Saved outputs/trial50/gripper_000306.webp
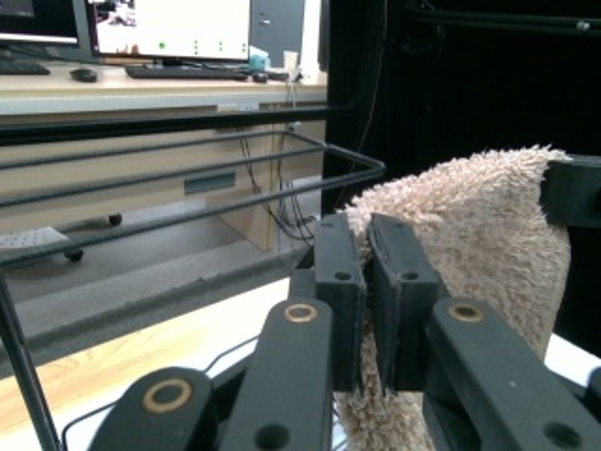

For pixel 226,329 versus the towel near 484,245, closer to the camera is the towel near 484,245.
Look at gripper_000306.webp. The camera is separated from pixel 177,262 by 174.4 centimeters.
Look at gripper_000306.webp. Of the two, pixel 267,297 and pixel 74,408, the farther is pixel 267,297.
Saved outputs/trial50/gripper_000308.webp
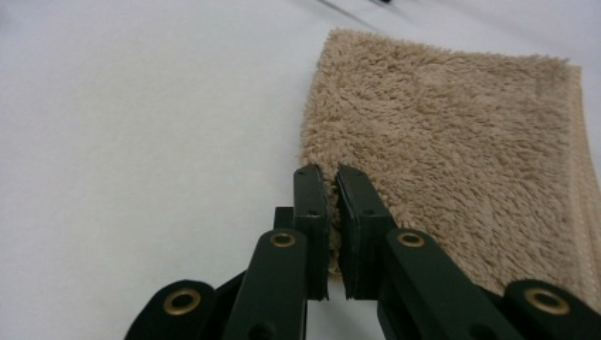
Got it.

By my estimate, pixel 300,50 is 19.2 centimeters from the camera.
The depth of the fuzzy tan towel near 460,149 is 13.3 centimeters.
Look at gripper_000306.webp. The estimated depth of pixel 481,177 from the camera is 15.1 centimeters.
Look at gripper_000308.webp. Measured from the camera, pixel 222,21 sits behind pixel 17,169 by 4.7 centimeters.
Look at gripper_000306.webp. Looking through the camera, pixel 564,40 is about 103.3 centimeters away.
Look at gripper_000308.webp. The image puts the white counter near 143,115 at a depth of 17.6 centimeters.
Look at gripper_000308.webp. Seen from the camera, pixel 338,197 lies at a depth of 10.3 centimeters.
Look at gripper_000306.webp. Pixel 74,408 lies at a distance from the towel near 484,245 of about 40.7 centimeters.
